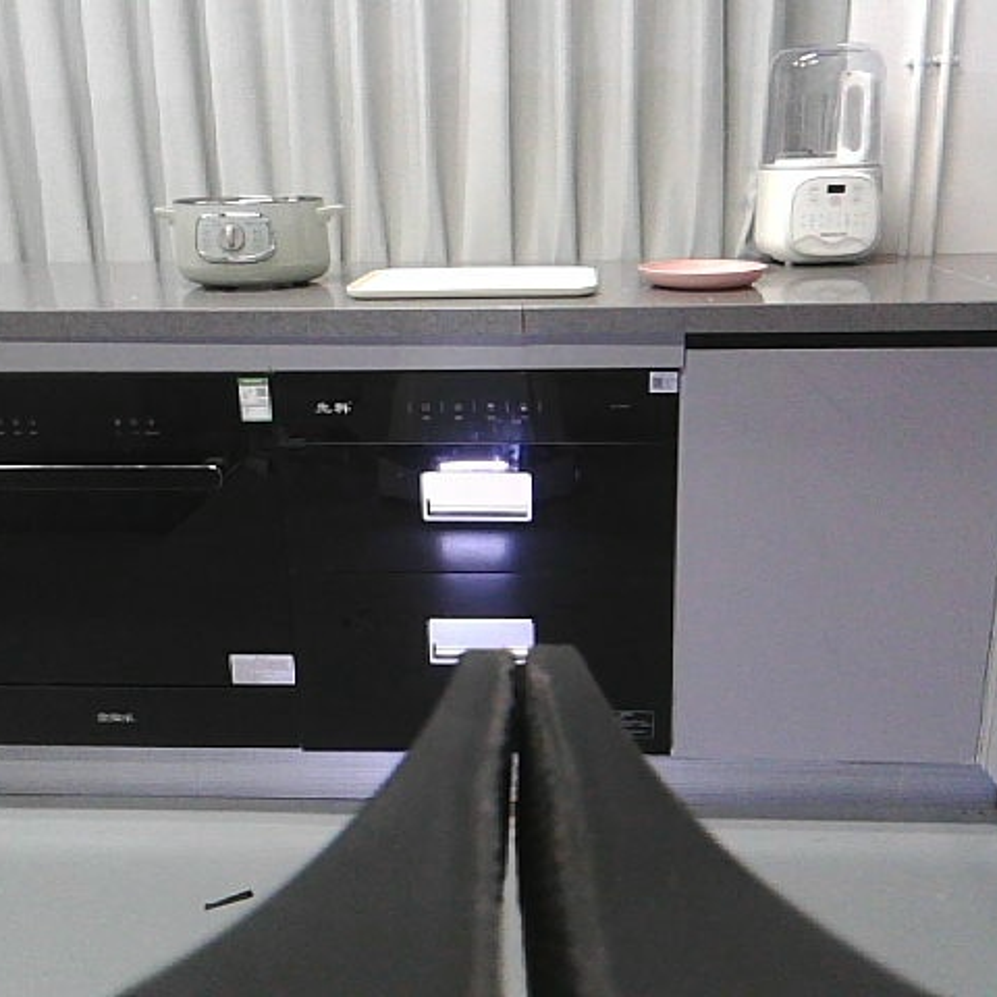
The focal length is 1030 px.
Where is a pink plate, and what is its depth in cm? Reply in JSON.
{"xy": [703, 271], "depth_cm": 162.9}
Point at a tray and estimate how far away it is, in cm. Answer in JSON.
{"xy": [472, 281], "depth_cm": 163.5}
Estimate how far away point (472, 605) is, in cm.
156.5
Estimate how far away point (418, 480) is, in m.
1.51
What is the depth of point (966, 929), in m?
1.39
